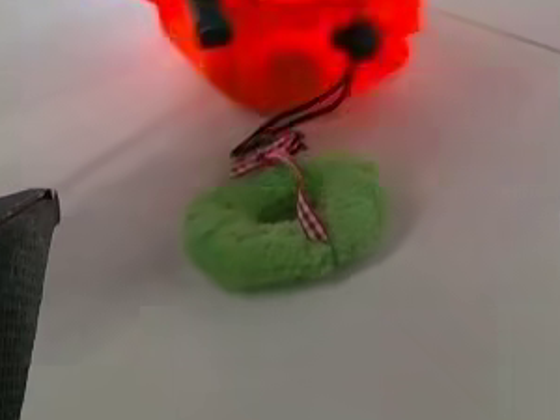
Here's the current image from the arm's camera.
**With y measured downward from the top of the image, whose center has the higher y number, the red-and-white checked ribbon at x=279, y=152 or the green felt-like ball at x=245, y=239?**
the green felt-like ball

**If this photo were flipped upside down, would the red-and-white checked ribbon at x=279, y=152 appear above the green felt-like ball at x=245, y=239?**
no

